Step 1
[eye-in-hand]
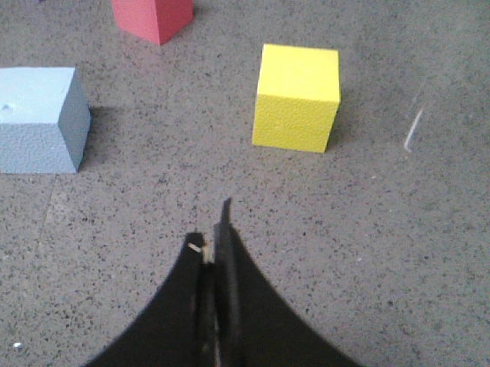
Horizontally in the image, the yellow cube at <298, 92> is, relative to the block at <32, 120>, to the right.
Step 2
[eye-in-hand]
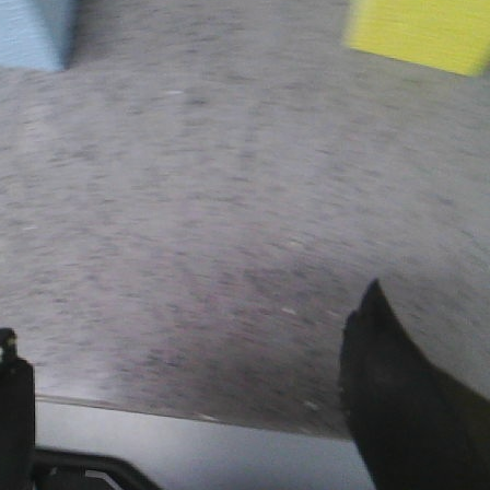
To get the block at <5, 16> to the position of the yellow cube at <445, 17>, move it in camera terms 19 centimetres to the right, 0 centimetres down and 0 centimetres forward.
